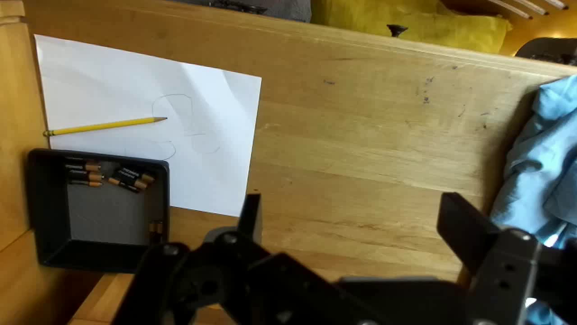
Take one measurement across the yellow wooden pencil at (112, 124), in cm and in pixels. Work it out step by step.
Physical size ≈ 17.7 cm
Edge pixels: (43, 133), (166, 118)
Size in the image = √((166 − 43)² + (133 − 118)²) = 124 px
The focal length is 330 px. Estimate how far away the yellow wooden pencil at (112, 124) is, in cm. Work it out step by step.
Distance from the camera = focal length × physical size ÷ size in the image = 330 × 17.7 ÷ 124 = 47.1 cm
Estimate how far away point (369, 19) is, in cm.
63.2
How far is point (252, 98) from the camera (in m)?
0.446
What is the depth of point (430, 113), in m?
0.451
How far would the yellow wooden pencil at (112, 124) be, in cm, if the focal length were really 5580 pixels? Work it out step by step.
Distance from the camera = focal length × physical size ÷ size in the image = 5580 × 17.7 ÷ 124 = 796.5 cm
